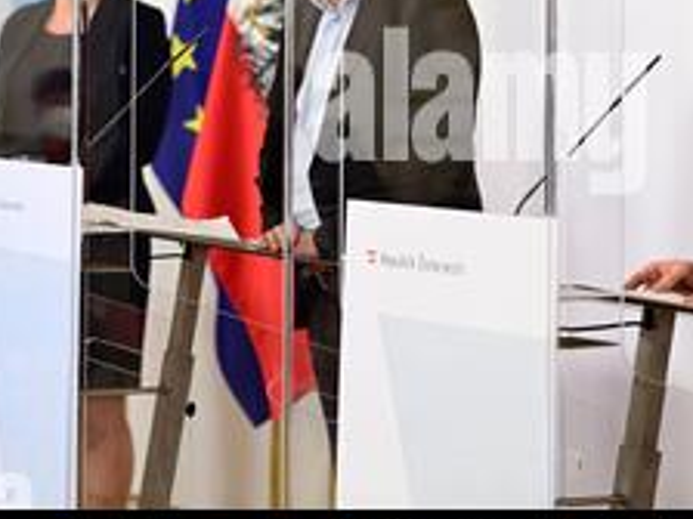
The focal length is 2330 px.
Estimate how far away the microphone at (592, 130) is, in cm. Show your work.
Edge pixels: (661, 53), (512, 213)
Real size parallel to the image plane ≈ 27.4 cm
Size in pixels = sqrt((661 - 512)^2 + (213 - 53)^2) = 219 px
Distance from the camera = focal length * real size / size in pixels = 2330 * 27.4 / 219 = 291.5 cm
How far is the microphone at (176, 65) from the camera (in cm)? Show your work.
Edge pixels: (180, 38), (89, 147)
Real size parallel to the image plane ≈ 23.4 cm
Size in pixels = sqrt((180 - 89)^2 + (147 - 38)^2) = 142 px
Distance from the camera = focal length * real size / size in pixels = 2330 * 23.4 / 142 = 384.0 cm
